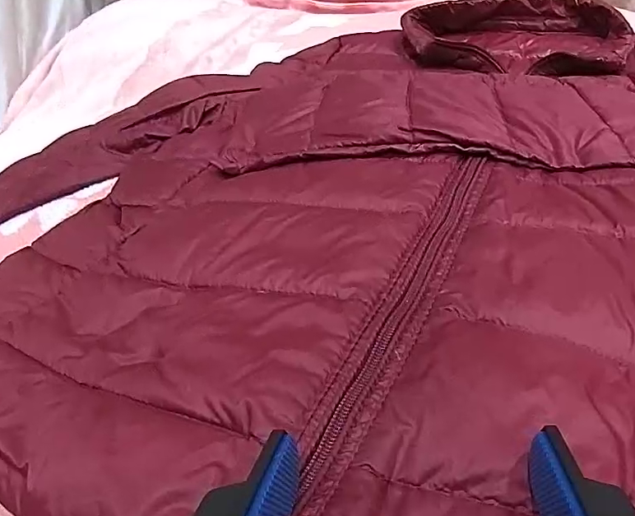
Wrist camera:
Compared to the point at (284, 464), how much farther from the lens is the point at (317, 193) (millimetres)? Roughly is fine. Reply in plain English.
154 millimetres farther.

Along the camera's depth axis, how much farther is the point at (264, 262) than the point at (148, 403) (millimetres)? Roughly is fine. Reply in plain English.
54 millimetres more distance.

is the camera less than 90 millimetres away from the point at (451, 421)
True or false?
false

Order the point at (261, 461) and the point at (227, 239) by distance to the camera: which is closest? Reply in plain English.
Pretty sure it's the point at (261, 461).

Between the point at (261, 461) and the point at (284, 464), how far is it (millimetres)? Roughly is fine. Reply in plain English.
I get 6 millimetres.

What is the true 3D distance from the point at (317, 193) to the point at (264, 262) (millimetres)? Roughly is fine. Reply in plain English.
The distance is about 64 millimetres.

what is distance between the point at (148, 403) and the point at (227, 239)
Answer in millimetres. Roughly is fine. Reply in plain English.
Roughly 98 millimetres.

